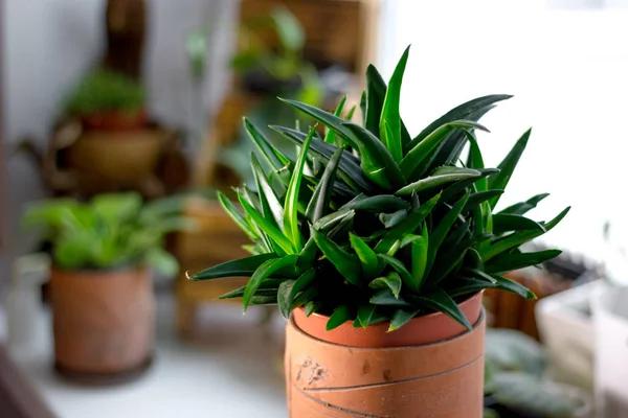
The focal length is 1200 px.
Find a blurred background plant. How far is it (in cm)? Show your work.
Position in the image: (109, 231)
Edge pixels: (25, 225), (193, 227)
Span in pixels = √((193 - 25)² + (227 - 225)²) = 168 px
Real span ≈ 18.4 cm
Distance from the camera = focal length · real span / span in pixels = 1200 · 18.4 / 168 = 131.4 cm
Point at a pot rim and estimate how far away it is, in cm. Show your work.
Position in the image: (397, 348)
Edge pixels: (298, 331), (485, 321)
Span in pixels = √((485 - 298)² + (331 - 321)²) = 187 px
Real span ≈ 13.0 cm
Distance from the camera = focal length · real span / span in pixels = 1200 · 13.0 / 187 = 83.4 cm
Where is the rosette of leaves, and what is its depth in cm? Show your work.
Position in the image: (379, 216)
Edge pixels: (194, 276), (567, 210)
Span in pixels = √((567 - 194)² + (276 - 210)²) = 379 px
Real span ≈ 25.7 cm
Distance from the camera = focal length · real span / span in pixels = 1200 · 25.7 / 379 = 81.4 cm
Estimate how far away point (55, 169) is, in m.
1.534
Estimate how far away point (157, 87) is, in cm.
171.6
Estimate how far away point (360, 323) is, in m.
0.796
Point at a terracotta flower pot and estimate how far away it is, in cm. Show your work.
Position in the image: (102, 322)
Edge pixels: (102, 377), (103, 271)
Span in pixels = √((103 - 102)² + (377 - 271)²) = 106 px
Real span ≈ 11.6 cm
Distance from the camera = focal length · real span / span in pixels = 1200 · 11.6 / 106 = 131.3 cm
